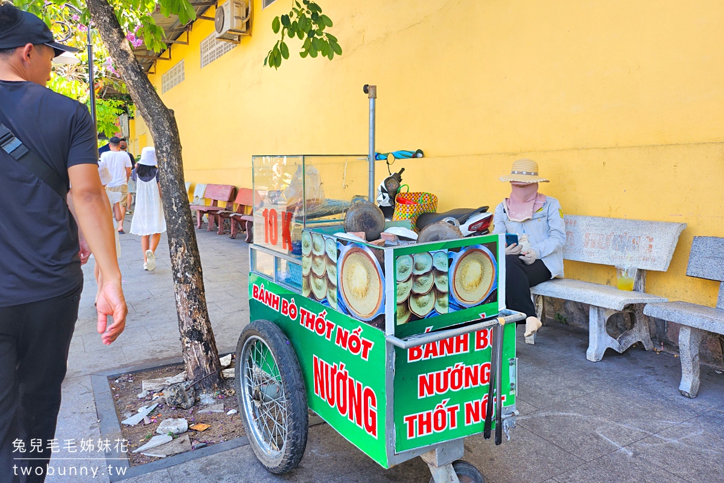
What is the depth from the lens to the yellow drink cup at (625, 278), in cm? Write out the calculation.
Edge pixels: (626, 266), (626, 290)
Physical size across the view ≈ 19.1 cm
Apparent size = 290 - 266 = 24 px
Focal length ≈ 530 px
Distance from the camera = focal length × physical size / apparent size = 530 × 19.1 / 24 = 421.8 cm
